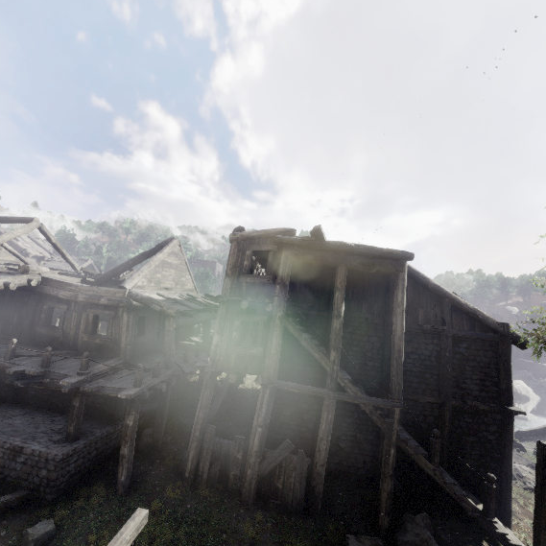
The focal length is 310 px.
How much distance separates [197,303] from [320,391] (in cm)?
923

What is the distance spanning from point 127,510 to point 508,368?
49.7ft

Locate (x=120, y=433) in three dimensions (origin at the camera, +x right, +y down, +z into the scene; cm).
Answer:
(-632, 667, 1268)

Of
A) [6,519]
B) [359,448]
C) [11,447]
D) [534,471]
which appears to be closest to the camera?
[6,519]

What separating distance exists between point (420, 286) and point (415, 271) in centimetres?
73

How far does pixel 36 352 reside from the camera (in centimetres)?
1264

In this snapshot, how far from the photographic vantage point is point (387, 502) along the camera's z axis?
10.3 meters

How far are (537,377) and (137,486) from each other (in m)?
65.9

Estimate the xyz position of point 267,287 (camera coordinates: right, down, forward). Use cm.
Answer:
(-22, 60, 1222)

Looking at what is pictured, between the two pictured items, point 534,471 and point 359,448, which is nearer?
point 359,448

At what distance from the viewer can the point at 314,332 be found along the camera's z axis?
13.7m

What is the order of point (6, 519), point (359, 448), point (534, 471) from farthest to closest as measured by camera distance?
point (534, 471)
point (359, 448)
point (6, 519)

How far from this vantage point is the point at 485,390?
12.6 meters

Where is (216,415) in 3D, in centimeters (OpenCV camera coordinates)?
(-291, 740, 1571)

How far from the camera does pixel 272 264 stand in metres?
12.2

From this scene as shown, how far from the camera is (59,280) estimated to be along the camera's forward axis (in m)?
14.2

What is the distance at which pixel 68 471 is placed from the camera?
33.4 feet

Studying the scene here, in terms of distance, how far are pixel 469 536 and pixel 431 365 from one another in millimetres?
6037

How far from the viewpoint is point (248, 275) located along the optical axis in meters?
12.2

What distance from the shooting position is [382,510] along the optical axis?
1029 centimetres

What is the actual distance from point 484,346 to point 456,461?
4.83m

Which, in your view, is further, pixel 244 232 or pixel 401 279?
pixel 244 232

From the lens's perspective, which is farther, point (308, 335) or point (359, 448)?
point (359, 448)
